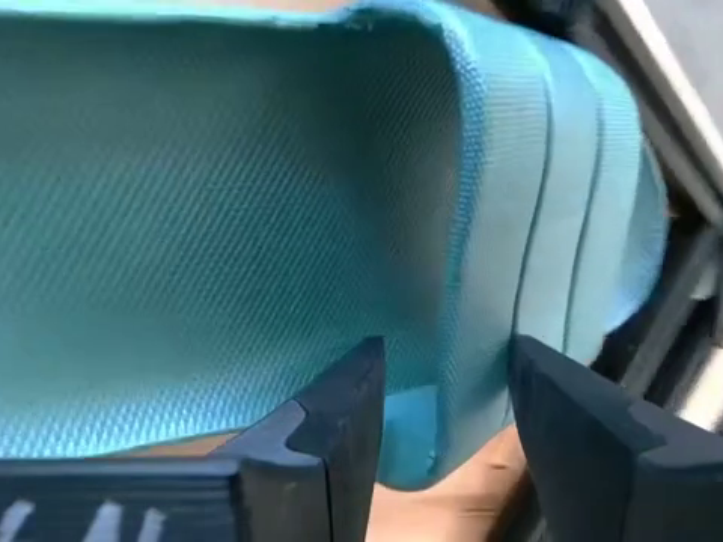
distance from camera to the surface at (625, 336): 21.9 centimetres
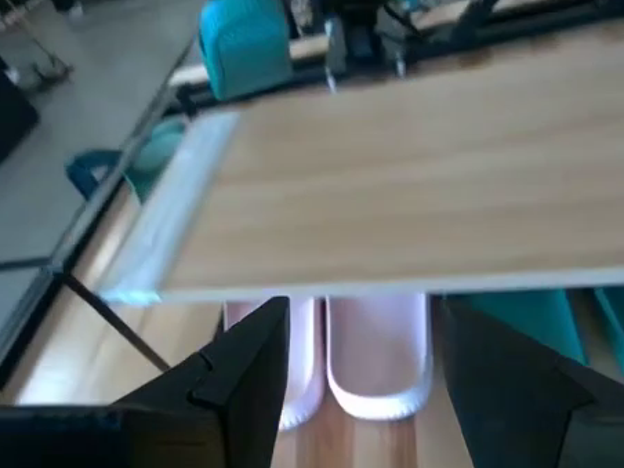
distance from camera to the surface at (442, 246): 23.3 centimetres
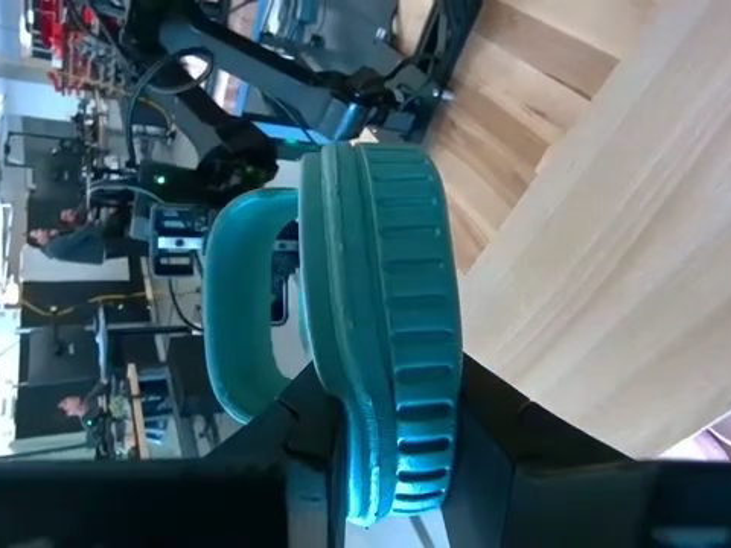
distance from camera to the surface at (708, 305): 28.4 centimetres
